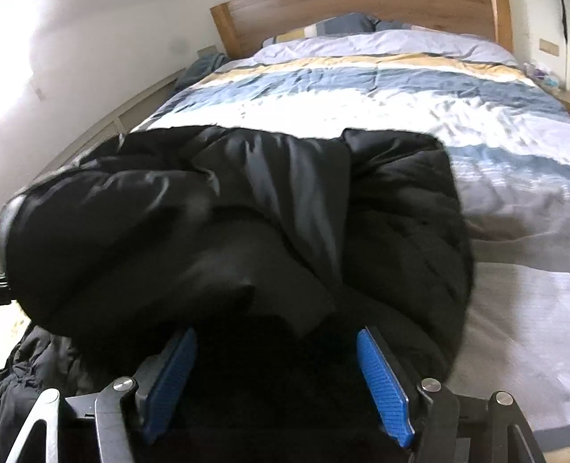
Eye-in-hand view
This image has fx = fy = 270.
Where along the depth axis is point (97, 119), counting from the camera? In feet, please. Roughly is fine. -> 4
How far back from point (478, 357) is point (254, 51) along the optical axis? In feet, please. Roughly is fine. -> 4
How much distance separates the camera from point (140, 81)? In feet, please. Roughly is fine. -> 5
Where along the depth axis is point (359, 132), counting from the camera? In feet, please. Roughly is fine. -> 1
